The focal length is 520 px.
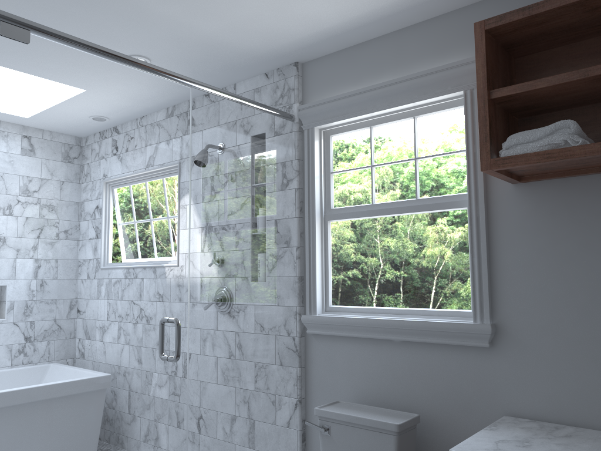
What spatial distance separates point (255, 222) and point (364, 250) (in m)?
9.37

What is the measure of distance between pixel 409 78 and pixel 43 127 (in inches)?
214

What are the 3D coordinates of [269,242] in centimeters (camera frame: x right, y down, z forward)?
(-35, 19, 596)

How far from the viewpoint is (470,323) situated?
2.20m

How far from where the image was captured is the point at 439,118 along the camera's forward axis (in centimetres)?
1552

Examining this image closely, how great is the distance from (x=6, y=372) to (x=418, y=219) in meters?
11.8

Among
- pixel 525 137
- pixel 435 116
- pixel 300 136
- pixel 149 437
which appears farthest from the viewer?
pixel 435 116

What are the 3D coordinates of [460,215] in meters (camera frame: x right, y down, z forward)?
(4.44, -0.29, 14.46)

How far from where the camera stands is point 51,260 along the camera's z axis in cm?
577

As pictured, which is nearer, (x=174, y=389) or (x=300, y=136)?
(x=300, y=136)

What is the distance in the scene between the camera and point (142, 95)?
21.1 ft

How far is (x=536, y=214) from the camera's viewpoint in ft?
6.91

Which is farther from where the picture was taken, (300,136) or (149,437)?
(149,437)

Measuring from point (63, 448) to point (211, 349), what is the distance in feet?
4.88

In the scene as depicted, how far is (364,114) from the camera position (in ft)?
8.66

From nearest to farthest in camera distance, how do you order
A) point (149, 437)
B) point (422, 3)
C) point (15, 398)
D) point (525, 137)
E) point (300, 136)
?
point (525, 137), point (422, 3), point (300, 136), point (15, 398), point (149, 437)

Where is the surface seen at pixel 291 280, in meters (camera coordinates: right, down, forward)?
(-0.10, 0.61, 5.83)

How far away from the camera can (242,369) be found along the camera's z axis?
16.6 feet

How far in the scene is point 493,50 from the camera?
199 centimetres

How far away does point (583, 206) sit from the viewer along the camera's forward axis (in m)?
2.00

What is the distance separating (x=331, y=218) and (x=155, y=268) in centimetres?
331

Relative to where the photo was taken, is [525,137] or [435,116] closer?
[525,137]

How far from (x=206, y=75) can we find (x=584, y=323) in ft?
7.82
